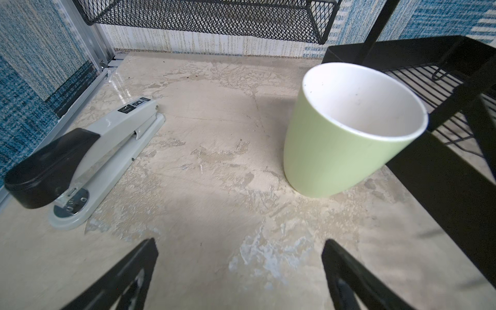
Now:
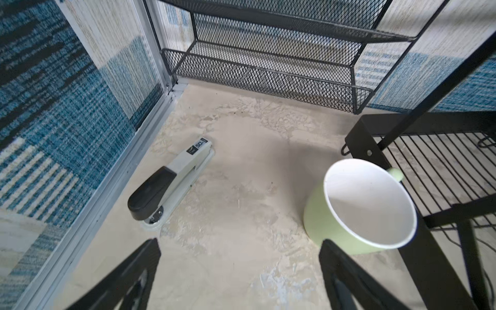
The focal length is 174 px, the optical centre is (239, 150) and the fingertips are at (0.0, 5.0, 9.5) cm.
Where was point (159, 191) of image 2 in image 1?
[67, 157]
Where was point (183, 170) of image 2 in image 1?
[112, 131]
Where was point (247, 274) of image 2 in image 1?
[222, 252]
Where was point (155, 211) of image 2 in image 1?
[70, 195]
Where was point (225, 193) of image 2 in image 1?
[181, 161]
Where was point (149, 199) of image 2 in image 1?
[46, 168]
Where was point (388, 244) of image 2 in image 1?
[400, 136]
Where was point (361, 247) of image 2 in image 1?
[371, 156]
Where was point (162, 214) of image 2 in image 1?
[86, 201]
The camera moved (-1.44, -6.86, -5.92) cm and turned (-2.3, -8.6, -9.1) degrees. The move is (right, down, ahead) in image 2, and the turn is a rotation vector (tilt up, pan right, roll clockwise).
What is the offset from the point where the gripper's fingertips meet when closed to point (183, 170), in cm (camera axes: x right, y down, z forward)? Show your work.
Match in image 1: (112, 131)
Lens distortion: small
Corrected for the turn = (112, 131) rotated by (2.3, 8.6, 9.1) degrees = (152, 110)
Shift in y = 110 - 170 = -60 px
Pixels from centre = 110 - 150 = -40 px
Depth = (focal length * move down - pixels from centre * move ahead) / shift = (174 * (-6.86) - (-40) * (-5.92)) / (-60) = (-1193.64 - 236.8) / (-60) = -1430.44 / (-60) = 23.8 cm
Right of the camera: about -7.8 cm
Down from the camera: about 2.5 cm
Offset = (right, down, depth) - fingertips = (-7.8, 2.5, 23.8) - (0.0, 5.0, 9.5) = (-7.8, -2.5, 14.3) cm
Would the fingertips close on that exact spot? no
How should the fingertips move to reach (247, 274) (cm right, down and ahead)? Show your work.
Match in image 1: (222, 252)
Lens distortion: small, but non-square pixels can throw off triangulation
Depth: about 21.6 cm
Right of the camera: about 1.0 cm
Down from the camera: about 14.5 cm
Offset = (right, down, depth) - fingertips = (1.0, 14.5, 21.6) - (0.0, 5.0, 9.5) = (1.0, 9.5, 12.1) cm
Would the fingertips close on that exact spot? no
